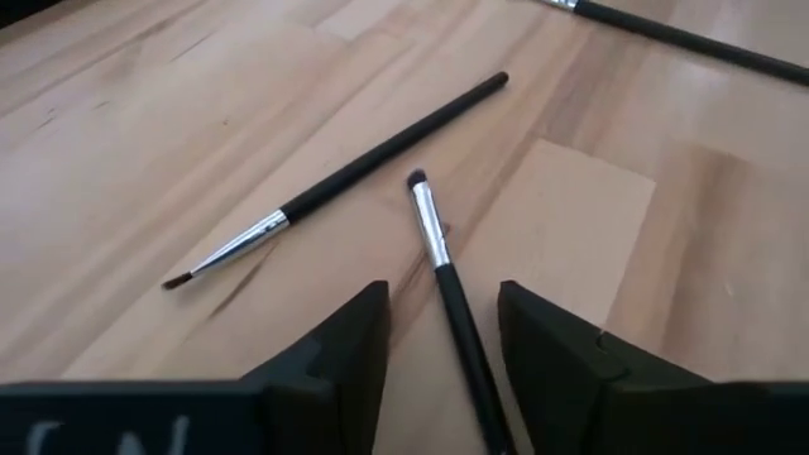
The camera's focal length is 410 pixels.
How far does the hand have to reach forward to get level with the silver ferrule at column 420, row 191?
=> About 33mm.
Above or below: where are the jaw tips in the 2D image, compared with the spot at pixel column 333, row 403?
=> Above.
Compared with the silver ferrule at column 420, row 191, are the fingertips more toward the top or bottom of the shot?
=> Bottom.
